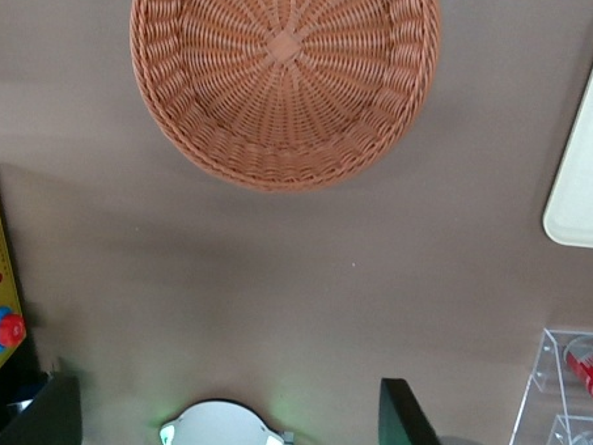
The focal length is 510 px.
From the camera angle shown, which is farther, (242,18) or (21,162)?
(21,162)

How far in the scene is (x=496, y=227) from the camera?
60.9 cm

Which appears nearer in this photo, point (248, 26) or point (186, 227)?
point (248, 26)

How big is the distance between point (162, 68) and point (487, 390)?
0.595 metres

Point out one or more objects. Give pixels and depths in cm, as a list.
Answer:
- basket (286, 39): 52.0 cm
- red button (11, 330): 62.4 cm

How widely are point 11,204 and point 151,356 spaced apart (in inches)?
11.03

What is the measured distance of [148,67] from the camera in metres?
0.495

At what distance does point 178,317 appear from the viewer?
0.687 metres

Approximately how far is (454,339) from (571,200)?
0.226 meters

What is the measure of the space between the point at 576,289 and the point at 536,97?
0.831 ft

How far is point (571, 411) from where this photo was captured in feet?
2.266

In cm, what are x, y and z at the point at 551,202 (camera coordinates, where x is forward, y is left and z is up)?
(58.8, -28.9, 2.3)

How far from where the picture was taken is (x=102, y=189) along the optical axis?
0.610m

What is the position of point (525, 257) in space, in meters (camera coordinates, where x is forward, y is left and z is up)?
(0.624, -0.275, -0.042)

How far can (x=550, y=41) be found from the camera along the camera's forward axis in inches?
20.46

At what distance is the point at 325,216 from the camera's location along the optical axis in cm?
61.3

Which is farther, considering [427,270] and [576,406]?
[576,406]

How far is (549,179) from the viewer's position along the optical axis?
58.2cm
